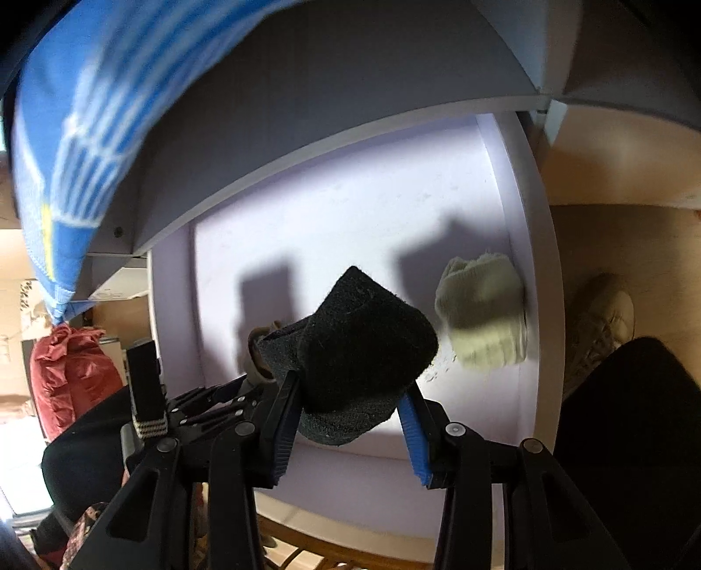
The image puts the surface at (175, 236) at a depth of 33.6 centimetres.
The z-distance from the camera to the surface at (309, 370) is 10.9 centimetres.
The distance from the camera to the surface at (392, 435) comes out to 23.2 centimetres.
